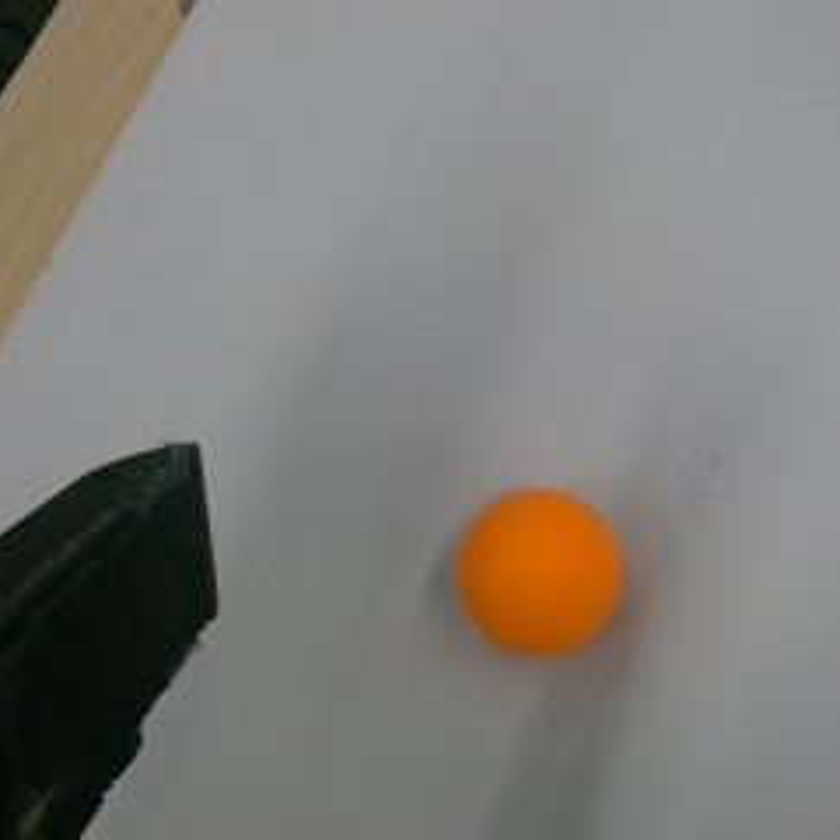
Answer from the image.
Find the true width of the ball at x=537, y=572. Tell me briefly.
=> Just about 4.0 cm.
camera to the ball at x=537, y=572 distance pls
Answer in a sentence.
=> It's 17.6 cm away.
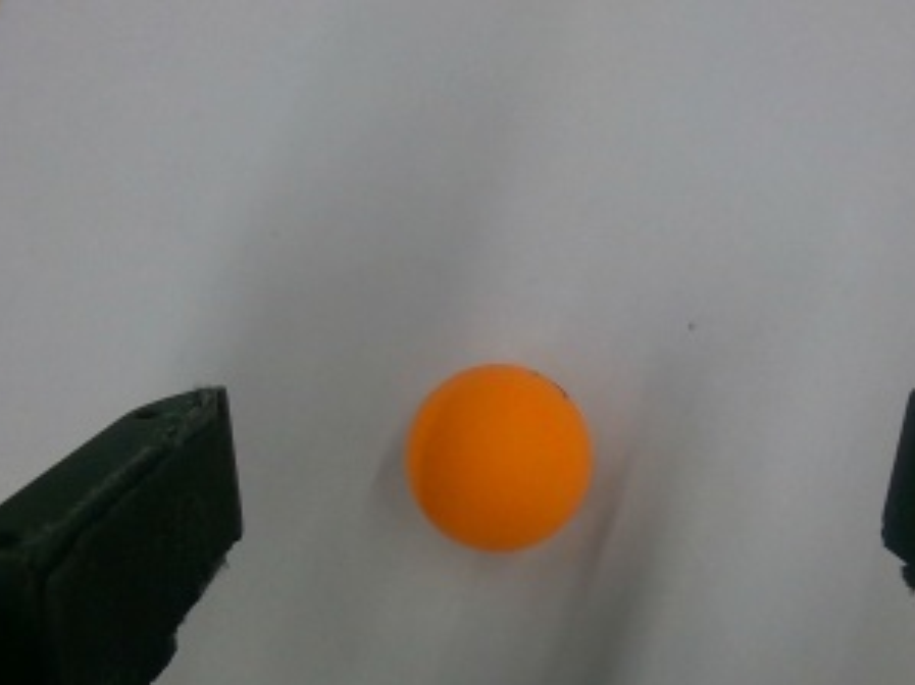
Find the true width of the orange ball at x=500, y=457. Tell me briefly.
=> Just about 4.0 cm.
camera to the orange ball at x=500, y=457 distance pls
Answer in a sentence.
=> It's 13.4 cm away.
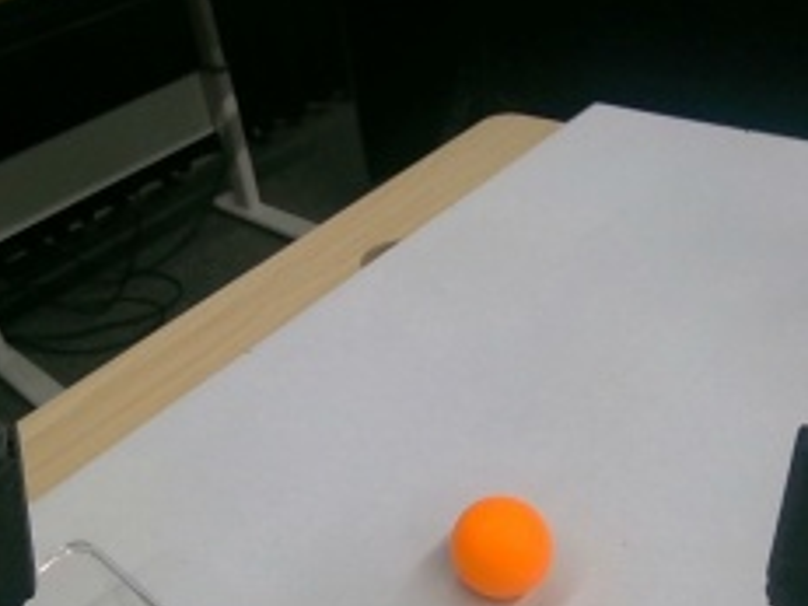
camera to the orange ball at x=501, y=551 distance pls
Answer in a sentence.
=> It's 29.5 cm away.
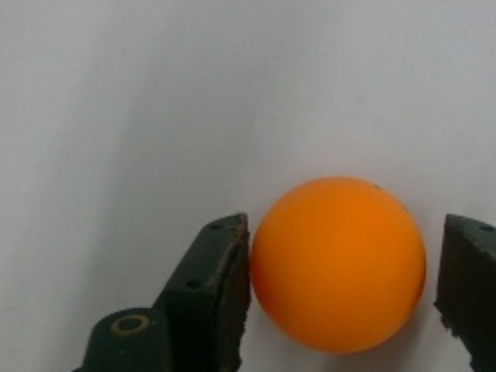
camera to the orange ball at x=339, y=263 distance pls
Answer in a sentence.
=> It's 8.1 cm away.
